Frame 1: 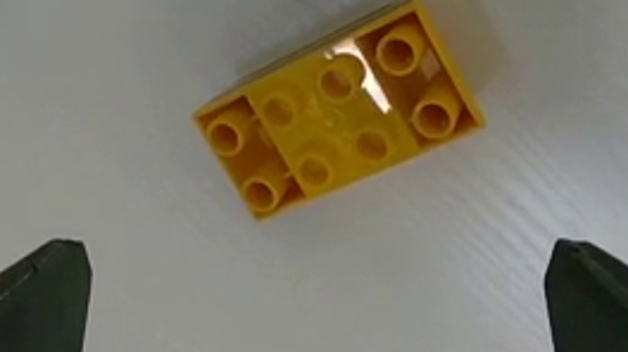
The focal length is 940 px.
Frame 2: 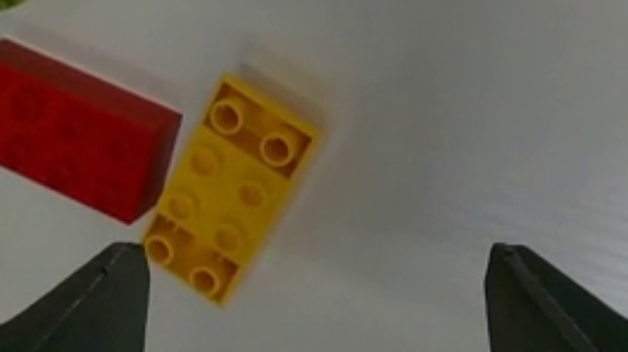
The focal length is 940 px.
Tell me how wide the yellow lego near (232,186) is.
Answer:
3.2 centimetres
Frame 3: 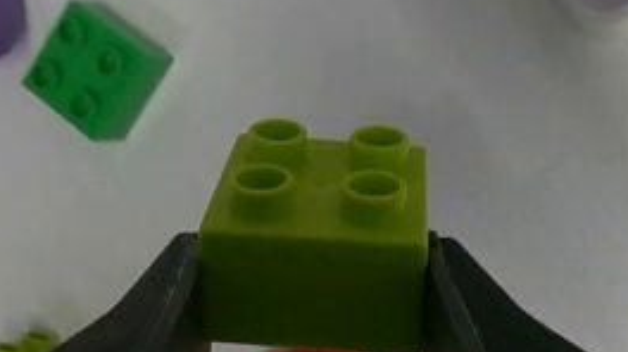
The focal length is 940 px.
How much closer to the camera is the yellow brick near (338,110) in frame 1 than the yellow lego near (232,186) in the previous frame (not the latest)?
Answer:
4.8 centimetres
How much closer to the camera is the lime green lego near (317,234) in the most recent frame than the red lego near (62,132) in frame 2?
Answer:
14.3 centimetres
